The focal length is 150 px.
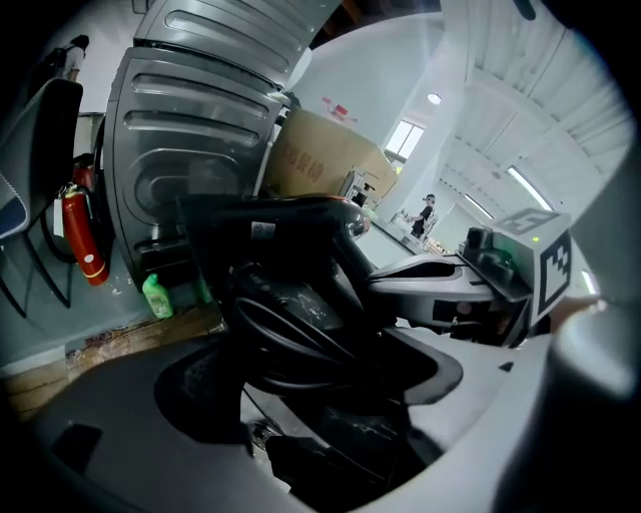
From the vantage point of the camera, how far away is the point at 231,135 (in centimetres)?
35.2

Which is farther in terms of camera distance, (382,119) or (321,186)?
(382,119)

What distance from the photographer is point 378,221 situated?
773mm

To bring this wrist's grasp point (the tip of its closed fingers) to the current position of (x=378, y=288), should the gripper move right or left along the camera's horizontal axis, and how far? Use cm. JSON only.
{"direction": "right", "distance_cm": 3.6}

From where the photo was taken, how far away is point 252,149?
437 millimetres

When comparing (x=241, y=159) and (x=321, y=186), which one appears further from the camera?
(x=321, y=186)

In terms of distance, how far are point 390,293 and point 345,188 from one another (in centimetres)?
48.6

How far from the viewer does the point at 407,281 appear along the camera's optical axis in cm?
10.4

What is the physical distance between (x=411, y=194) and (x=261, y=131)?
1724 mm

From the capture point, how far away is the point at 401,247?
62.5 cm

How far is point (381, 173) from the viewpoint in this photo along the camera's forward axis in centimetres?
64.2

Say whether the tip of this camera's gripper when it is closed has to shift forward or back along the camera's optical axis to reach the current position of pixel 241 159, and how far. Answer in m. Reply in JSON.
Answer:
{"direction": "forward", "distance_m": 0.325}

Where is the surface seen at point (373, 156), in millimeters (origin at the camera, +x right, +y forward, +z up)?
(207, 510, 387)

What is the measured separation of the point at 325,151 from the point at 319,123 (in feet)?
0.49

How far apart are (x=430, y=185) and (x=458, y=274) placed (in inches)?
215.93

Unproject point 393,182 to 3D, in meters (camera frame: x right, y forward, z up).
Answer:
(0.453, 0.831, 0.453)

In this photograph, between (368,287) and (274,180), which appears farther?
(274,180)

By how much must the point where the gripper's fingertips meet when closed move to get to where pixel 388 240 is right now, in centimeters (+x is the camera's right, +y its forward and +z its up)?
(29.1, 51.9, 11.9)

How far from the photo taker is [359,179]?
1.605ft

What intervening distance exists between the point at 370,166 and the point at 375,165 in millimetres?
38

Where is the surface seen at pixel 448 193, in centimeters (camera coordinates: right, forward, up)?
(400.8, 369.9, 194.2)

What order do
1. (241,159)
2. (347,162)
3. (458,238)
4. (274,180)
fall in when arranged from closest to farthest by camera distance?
(241,159), (347,162), (274,180), (458,238)

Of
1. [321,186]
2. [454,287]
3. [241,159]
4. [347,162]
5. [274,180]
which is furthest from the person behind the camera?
[274,180]

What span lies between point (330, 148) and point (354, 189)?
0.24 meters

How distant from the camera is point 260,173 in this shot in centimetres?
53.4

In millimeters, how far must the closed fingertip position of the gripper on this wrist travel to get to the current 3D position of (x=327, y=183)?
610

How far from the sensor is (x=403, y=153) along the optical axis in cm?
393.8
